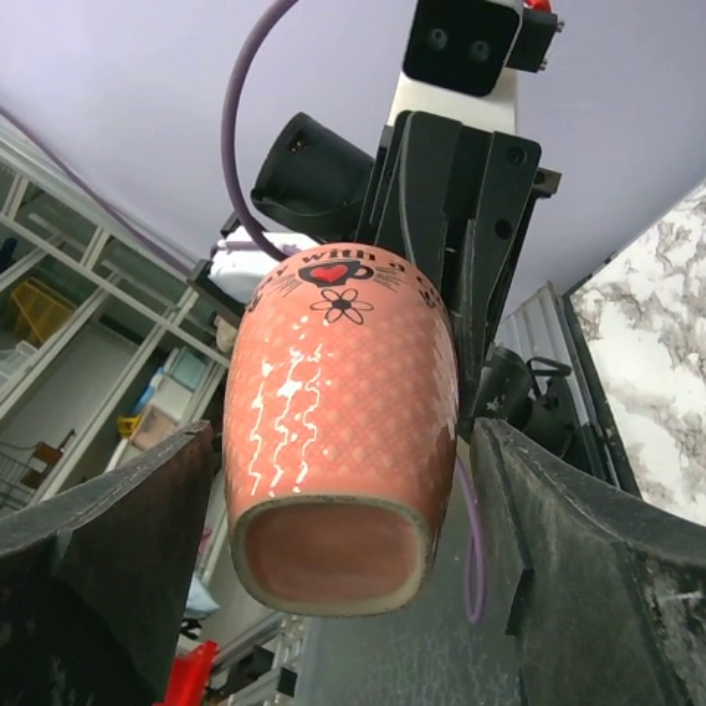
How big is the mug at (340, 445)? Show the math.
Real span ≈ 9.9 cm
Endpoints: (340, 244), (340, 615)
Apparent span = 615 − 244 = 371 px
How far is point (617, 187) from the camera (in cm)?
71.7
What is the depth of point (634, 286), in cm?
64.3
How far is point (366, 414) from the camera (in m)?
0.123
